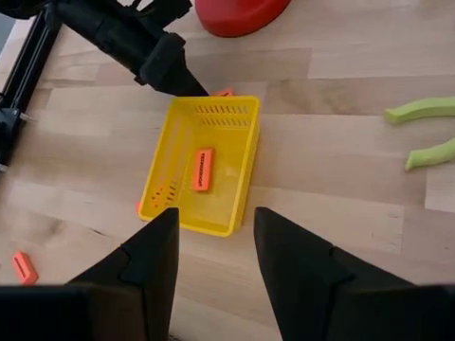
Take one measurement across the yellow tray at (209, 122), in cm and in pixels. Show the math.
Physical size ≈ 15.8 cm
Edge pixels: (187, 227), (217, 97)
Size in pixels = sqrt((217 - 187)^2 + (227 - 97)^2) = 133 px
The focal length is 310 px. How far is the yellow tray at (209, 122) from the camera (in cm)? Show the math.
Distance = focal length * physical size / size in pixels = 310 * 15.8 / 133 = 36.8 cm
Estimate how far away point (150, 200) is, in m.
0.354
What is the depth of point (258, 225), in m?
0.101
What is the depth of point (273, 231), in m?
0.087
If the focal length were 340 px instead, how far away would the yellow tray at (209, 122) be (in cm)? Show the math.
Distance = focal length * physical size / size in pixels = 340 * 15.8 / 133 = 40.4 cm
